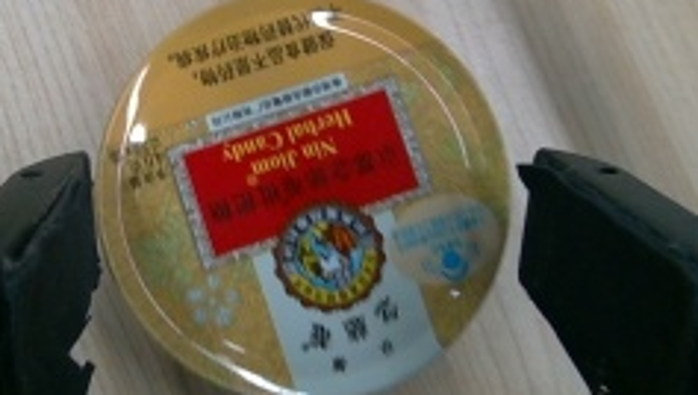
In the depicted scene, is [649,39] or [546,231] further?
[649,39]

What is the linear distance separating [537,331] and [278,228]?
6.3cm

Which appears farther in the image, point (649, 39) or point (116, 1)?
point (649, 39)

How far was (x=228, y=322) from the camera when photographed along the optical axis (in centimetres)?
10.3

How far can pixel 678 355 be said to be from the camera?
0.073 m

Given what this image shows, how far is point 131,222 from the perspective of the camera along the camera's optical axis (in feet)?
0.300

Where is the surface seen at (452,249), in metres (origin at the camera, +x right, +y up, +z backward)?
(0.017, -0.008, -0.111)

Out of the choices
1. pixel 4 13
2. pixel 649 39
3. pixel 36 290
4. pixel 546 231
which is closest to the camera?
pixel 36 290

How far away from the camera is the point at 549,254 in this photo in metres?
0.095

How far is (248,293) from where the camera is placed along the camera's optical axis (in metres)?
0.104

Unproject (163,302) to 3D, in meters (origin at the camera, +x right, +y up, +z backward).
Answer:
(-0.030, -0.017, -0.102)

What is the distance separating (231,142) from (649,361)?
2.52 inches

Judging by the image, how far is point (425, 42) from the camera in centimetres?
11.1

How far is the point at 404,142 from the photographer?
109 millimetres

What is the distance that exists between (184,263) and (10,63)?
0.194 feet

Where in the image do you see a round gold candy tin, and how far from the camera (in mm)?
[301,196], 106 mm

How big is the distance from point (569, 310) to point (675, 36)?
3.32 inches

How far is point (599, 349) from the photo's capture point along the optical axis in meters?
0.087
